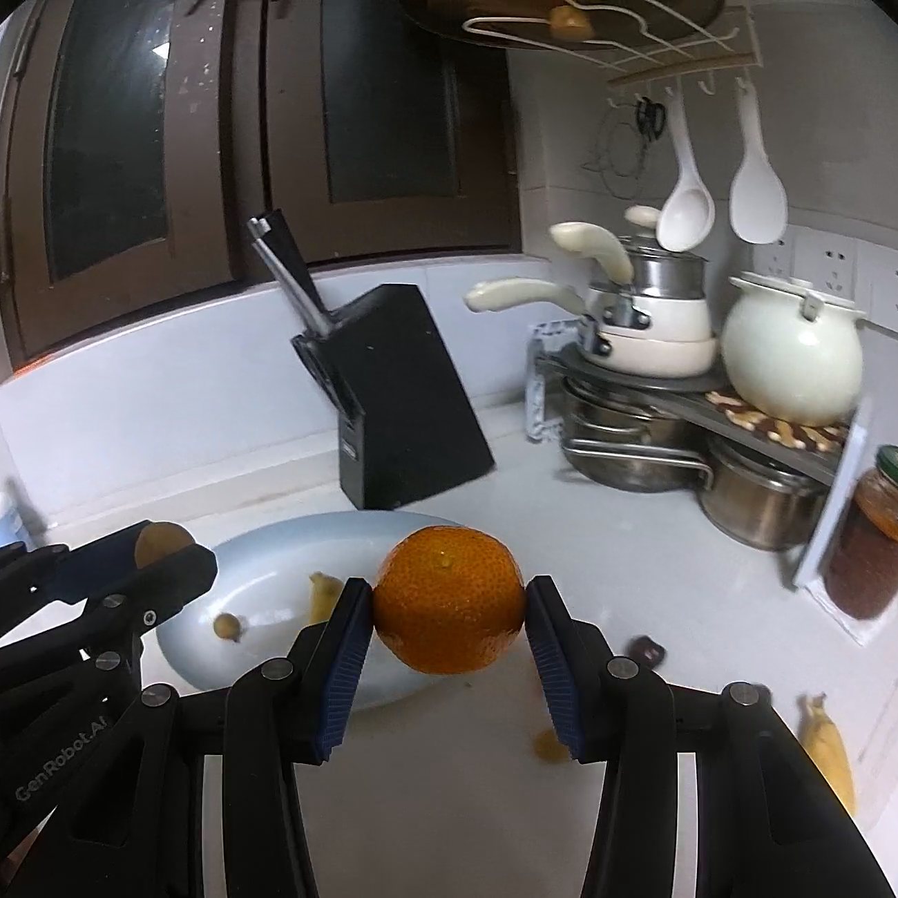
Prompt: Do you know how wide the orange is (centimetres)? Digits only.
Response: 4.2

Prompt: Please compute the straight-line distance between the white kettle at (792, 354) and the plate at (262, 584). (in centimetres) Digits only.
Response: 52.3

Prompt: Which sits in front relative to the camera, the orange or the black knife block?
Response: orange

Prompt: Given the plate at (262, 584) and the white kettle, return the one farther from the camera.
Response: plate

